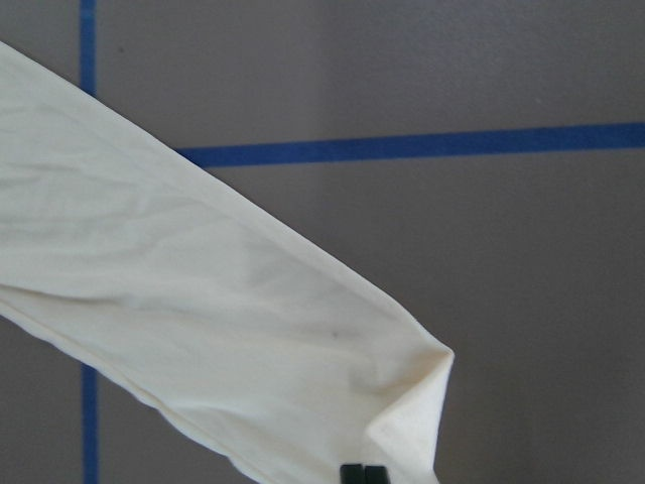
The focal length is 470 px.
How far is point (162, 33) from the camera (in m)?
0.234
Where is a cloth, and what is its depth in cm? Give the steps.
Location: (144, 267)
Edges: (132, 393), (255, 205)
Span in pixels = sqrt((255 - 132)^2 + (393 - 205)^2) = 225 px
Physical span: about 11.6 cm
Distance = focal length * physical span / span in pixels = 470 * 11.6 / 225 = 24.2 cm
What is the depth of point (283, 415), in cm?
21.1
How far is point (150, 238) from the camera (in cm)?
23.6
